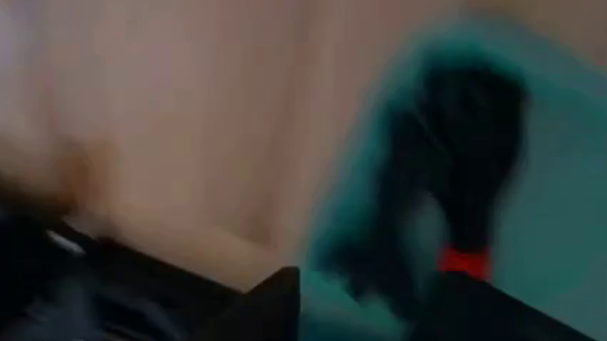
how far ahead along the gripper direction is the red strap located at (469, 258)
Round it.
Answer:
Approximately 10 centimetres.
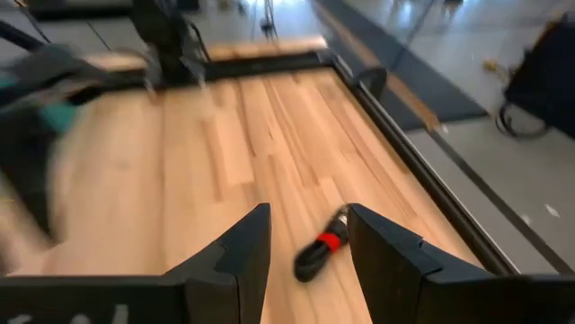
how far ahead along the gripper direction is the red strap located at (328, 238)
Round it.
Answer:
Approximately 21 centimetres.
